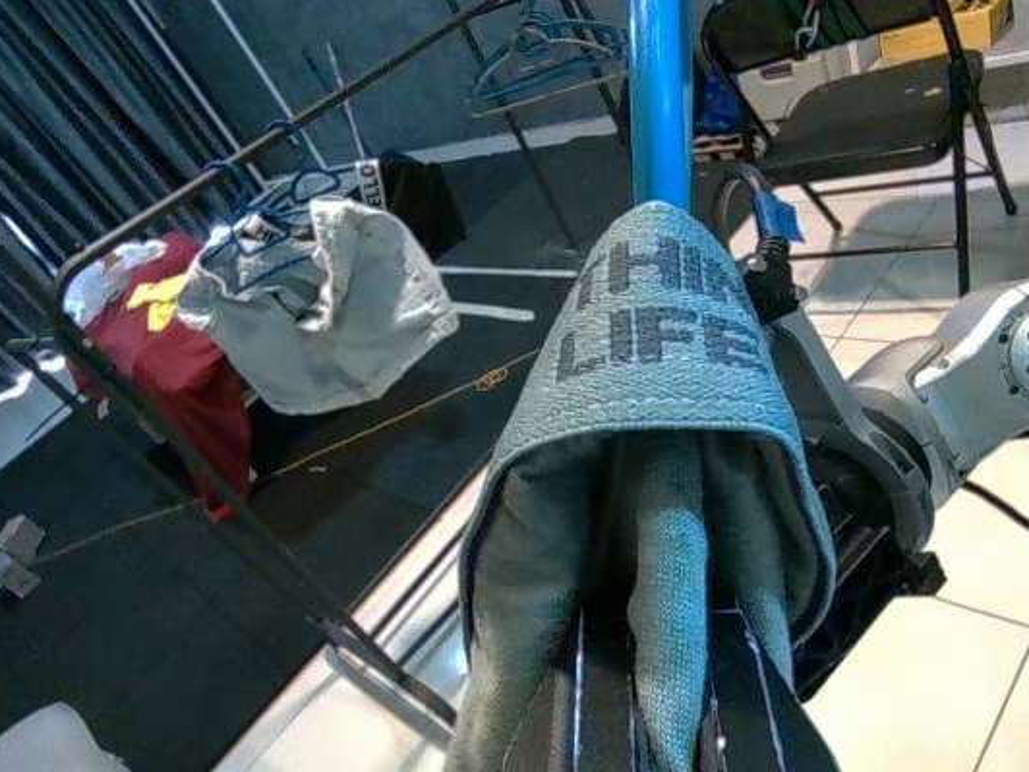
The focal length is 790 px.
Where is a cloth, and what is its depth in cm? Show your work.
Location: (320, 318)
Opposite edges: (271, 246), (390, 384)
Size in the image = sqrt((390 - 271)**2 + (384 - 246)**2) = 182 px
Actual size ~ 24.4 cm
Depth = focal length * actual size / size in the image = 790 * 24.4 / 182 = 105.9 cm
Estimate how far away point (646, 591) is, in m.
0.086
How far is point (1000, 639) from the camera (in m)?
1.086
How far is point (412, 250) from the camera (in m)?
1.049
